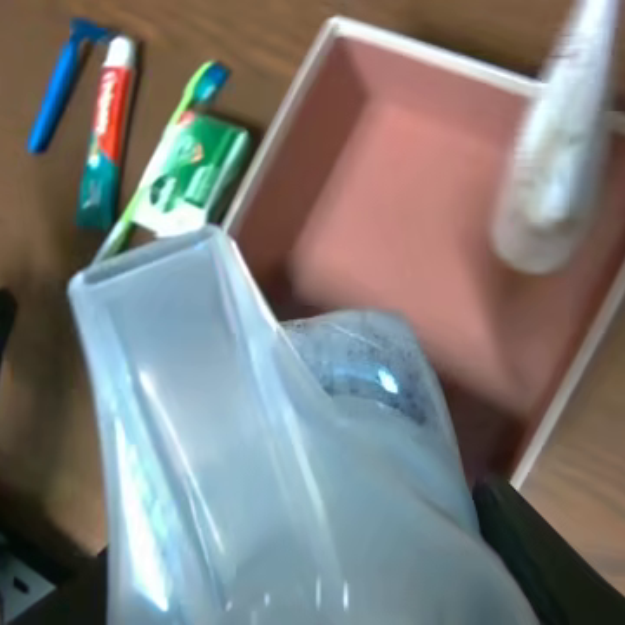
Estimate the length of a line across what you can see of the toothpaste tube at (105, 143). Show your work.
True span ≈ 14.6 cm
Edge pixels: (94, 227), (121, 36)
Span in pixels = sqrt((121 - 94)^2 + (227 - 36)^2) = 193 px
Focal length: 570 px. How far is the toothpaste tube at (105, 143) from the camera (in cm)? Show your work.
Depth = focal length * true span / span in pixels = 570 * 14.6 / 193 = 43.1 cm
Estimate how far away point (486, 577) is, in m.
0.065
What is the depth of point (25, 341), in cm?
43.9
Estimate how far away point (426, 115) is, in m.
0.368
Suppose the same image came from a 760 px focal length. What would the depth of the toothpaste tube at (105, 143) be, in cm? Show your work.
Depth = focal length * true span / span in pixels = 760 * 14.6 / 193 = 57.5 cm
